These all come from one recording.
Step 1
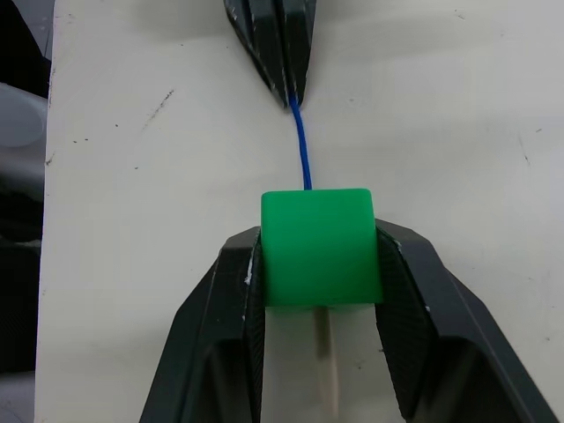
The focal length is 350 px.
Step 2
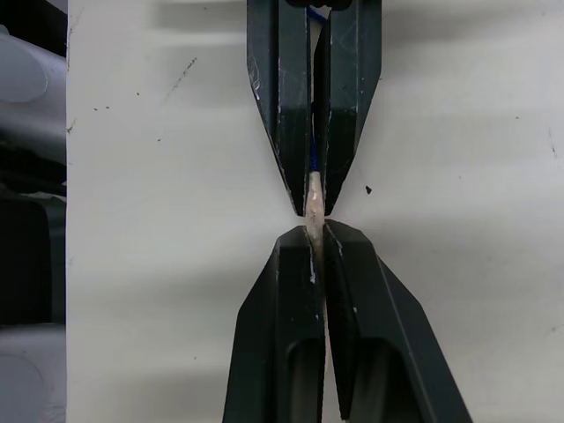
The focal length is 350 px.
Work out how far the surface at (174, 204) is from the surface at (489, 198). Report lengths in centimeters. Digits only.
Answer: 10.4
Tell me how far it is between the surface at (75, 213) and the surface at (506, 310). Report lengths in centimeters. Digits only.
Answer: 14.0
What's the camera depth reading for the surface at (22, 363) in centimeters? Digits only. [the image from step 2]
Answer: 22.4
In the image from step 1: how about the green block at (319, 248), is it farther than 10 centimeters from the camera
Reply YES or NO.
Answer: NO
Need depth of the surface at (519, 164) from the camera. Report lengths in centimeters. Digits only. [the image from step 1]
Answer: 12.1
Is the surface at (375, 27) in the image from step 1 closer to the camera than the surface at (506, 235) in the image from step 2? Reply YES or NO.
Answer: NO
